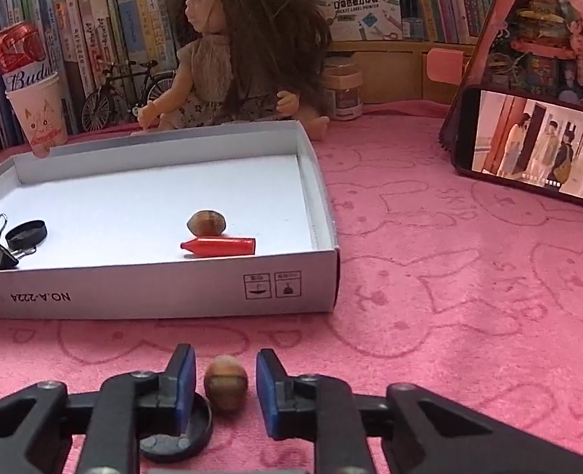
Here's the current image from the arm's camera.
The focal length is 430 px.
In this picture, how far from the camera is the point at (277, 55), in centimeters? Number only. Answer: 40.6
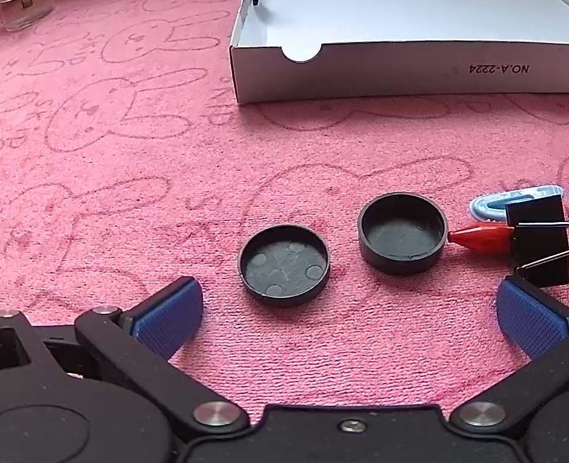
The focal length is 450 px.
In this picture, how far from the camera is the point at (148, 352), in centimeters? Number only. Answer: 8.3
